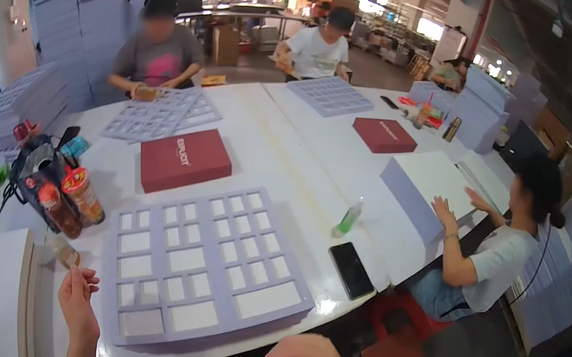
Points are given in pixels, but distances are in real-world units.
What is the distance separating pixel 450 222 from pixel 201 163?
0.864 metres

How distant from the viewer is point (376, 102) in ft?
5.026

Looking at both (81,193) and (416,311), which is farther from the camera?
(416,311)

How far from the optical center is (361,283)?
58.6cm

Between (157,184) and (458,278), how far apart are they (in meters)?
0.933

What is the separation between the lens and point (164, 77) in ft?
3.821

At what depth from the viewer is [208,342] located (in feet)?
1.320

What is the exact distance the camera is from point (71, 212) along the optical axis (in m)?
0.504

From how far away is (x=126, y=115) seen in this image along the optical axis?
949mm

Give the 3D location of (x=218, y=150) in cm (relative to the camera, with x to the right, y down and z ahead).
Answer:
(-23.1, -9.7, 80.5)

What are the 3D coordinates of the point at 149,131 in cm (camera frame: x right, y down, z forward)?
(-58.7, -21.3, 90.3)

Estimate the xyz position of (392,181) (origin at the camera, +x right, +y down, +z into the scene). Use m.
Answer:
(0.442, 0.009, 0.922)

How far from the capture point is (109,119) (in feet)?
3.002

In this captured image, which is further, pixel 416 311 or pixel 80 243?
pixel 416 311

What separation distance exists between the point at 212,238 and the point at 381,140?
3.045 feet

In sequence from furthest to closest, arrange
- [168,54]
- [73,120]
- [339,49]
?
[339,49] > [168,54] > [73,120]

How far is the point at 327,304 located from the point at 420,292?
587mm

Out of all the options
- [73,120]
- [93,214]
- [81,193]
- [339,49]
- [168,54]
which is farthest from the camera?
[339,49]

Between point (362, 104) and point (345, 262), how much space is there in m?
1.054

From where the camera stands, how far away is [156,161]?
0.716 m

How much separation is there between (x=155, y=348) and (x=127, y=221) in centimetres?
31.8

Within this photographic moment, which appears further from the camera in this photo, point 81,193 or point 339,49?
point 339,49

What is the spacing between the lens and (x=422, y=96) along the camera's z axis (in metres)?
1.831
